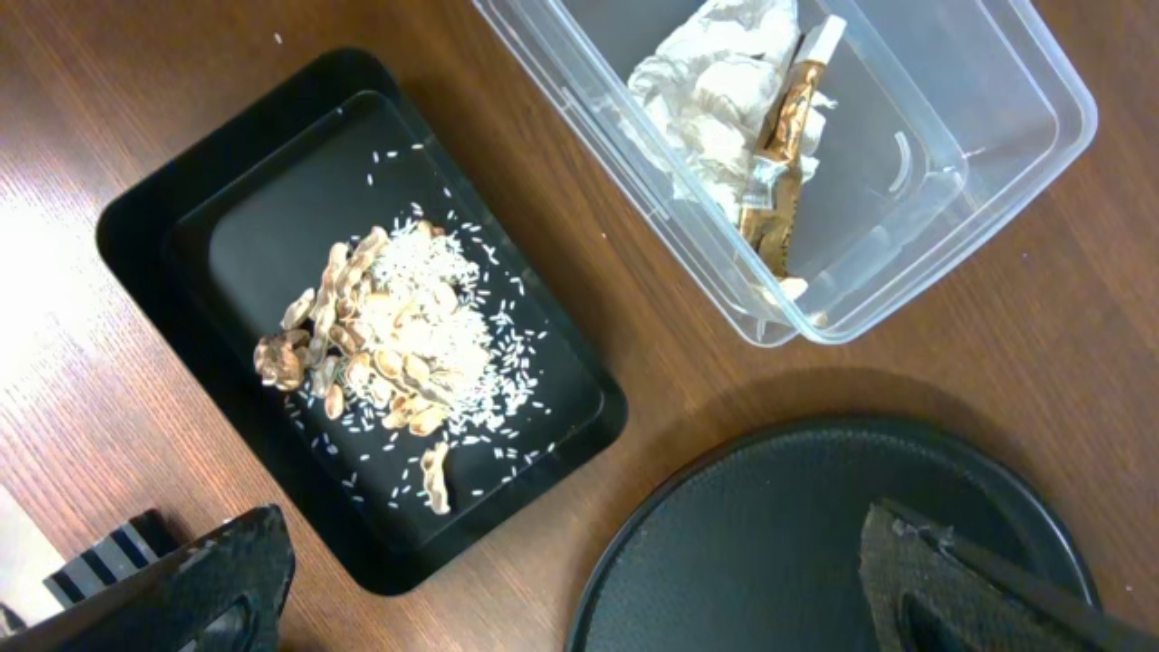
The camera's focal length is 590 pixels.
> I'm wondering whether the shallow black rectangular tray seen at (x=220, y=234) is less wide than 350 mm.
Yes.
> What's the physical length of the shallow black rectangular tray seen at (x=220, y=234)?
About 282 mm.
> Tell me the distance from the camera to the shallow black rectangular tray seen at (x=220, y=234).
About 358 mm.
